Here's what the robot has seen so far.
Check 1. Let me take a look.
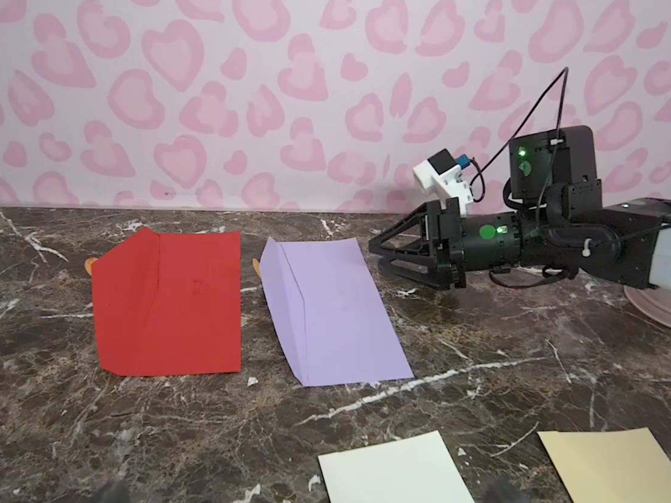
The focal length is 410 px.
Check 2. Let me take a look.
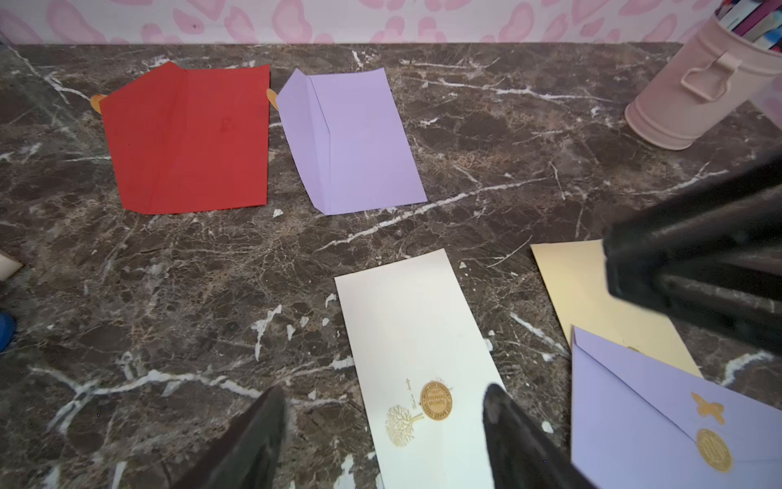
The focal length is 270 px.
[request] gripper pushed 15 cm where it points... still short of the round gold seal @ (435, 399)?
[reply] Nope.
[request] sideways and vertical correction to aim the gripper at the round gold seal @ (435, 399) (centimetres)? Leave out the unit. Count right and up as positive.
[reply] [4.1, -10.8]
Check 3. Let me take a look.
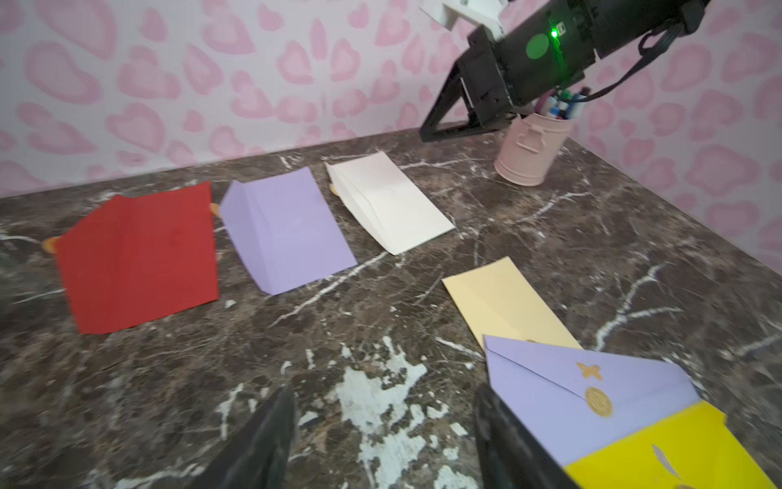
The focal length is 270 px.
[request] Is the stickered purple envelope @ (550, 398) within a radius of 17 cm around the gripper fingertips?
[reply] Nope.
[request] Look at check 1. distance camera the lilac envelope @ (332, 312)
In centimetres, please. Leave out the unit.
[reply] 44.8
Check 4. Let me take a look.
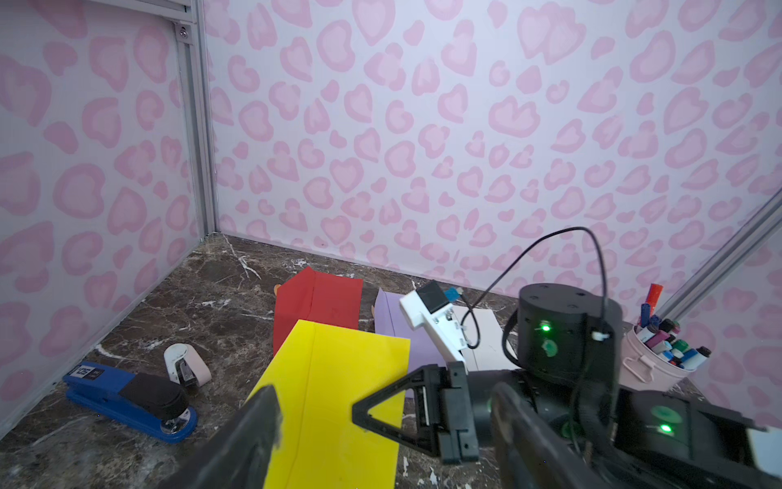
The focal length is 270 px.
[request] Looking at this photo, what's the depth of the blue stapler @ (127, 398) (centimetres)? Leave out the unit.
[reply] 29.0
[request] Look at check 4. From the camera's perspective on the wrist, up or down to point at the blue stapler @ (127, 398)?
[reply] down
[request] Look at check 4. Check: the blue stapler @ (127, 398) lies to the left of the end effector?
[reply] Yep.
